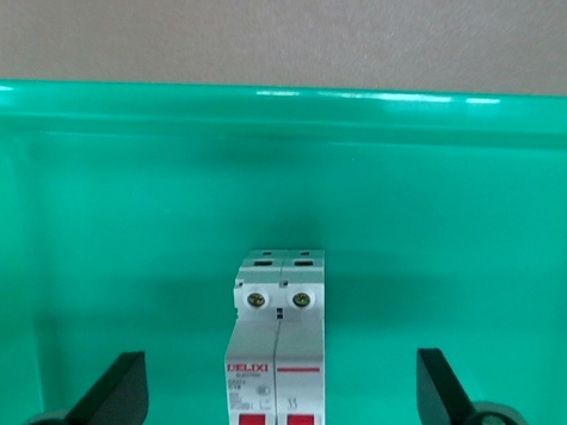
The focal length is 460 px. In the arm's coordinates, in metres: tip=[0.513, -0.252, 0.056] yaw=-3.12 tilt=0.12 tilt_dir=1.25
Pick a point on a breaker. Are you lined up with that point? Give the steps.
Breaker: pixel (278, 368)
Going straight down, the gripper lands at: (281, 358)
Error right in the picture ≈ -0.001 m
Error up in the picture ≈ -0.002 m
Picture right, in the arm's axes = (cos(yaw), sin(yaw)) = (cos(-3.12), sin(-3.12)) = (-1.000, -0.022)
Picture up, in the arm's axes = (-sin(yaw), cos(yaw)) = (0.022, -1.000)
Move = error right × picture right + error up × picture up = -0.001 × (-1.000, -0.022) + (-0.002) × (0.022, -1.000) = (0.001, 0.002) m
Target = tip + move = (0.513, -0.252) + (0.001, 0.002) = (0.514, -0.250) m
Distance to move = √(0.001² + 0.002²) = 0.002 m
Lined up (within 0.02 m)? 0.002 < 0.02, so yes
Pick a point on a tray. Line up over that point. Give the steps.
Tray: pixel (549, 213)
Going straight down, the gripper lands at: (281, 358)
Error right in the picture ≈ 0.120 m
Error up in the picture ≈ 0.034 m
Picture right, in the arm's axes = (cos(yaw), sin(yaw)) = (cos(-3.12), sin(-3.12)) = (-1.000, -0.022)
Picture up, in the arm's axes = (-sin(yaw), cos(yaw)) = (0.022, -1.000)
Move = error right × picture right + error up × picture up = 0.120 × (-1.000, -0.022) + 0.034 × (0.022, -1.000) = (-0.119, -0.037) m
Target = tip + move = (0.513, -0.252) + (-0.119, -0.037) = (0.394, -0.289) m
Distance to move = √((-0.119)² + (-0.037)²) = 0.125 m
Already lined up (within 0.02 m)? 0.125 ≥ 0.02, so no
